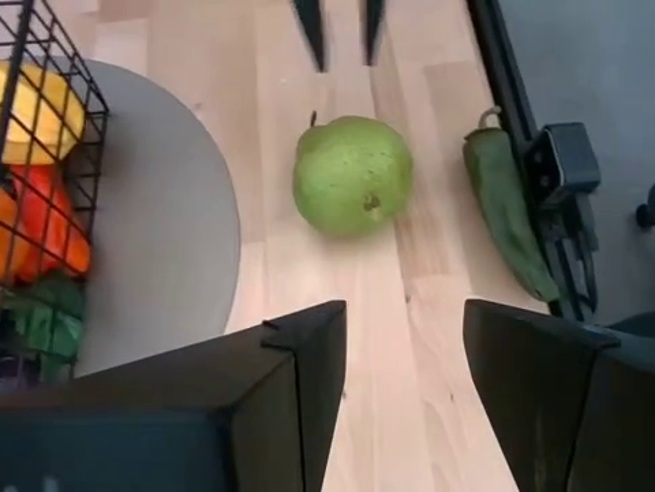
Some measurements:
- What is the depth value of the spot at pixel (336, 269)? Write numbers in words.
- Thirty-two centimetres.
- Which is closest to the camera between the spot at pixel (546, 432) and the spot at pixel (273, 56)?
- The spot at pixel (546, 432).
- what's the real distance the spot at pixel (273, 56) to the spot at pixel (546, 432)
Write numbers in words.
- Forty centimetres.
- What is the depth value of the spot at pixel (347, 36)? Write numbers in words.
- Forty-one centimetres.
